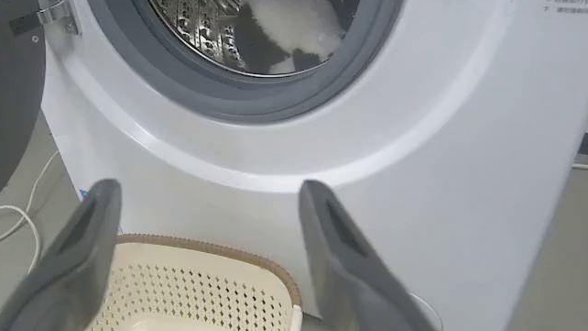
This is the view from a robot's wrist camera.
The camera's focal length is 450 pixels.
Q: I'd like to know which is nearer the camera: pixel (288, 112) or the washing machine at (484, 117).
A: Looking at pixel (288, 112) and the washing machine at (484, 117), the camera sits closer to the washing machine at (484, 117).
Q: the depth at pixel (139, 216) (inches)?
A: From the lens, pixel (139, 216) is about 25.5 inches away.
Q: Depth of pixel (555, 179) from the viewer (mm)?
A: Looking through the camera, pixel (555, 179) is about 387 millimetres away.
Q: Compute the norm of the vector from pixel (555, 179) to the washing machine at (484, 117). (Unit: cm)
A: The vector from pixel (555, 179) to the washing machine at (484, 117) has a length of 7.3 centimetres.
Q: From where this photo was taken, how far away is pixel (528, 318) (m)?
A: Looking through the camera, pixel (528, 318) is about 0.662 metres away.
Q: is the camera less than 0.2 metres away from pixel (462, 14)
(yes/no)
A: no
